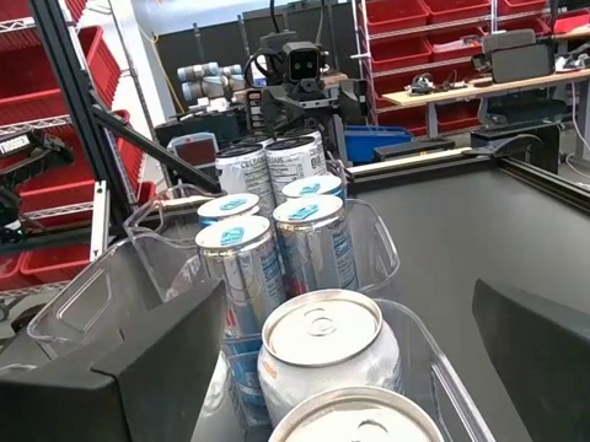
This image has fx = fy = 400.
Need to know how much deeper pixel <361, 60> is than pixel <484, 219>.
[A] 359.5 centimeters [B] 781.6 centimeters
A
Need to know how much deeper pixel <586, 131> is than pixel <515, 367>.
[A] 301.9 centimeters [B] 81.9 centimeters [C] 42.7 centimeters [D] 157.3 centimeters
A
Need to know how much deeper pixel <575, 136> is than pixel <537, 170>.
[A] 259.0 centimeters [B] 91.1 centimeters [C] 436.5 centimeters [D] 153.6 centimeters
A
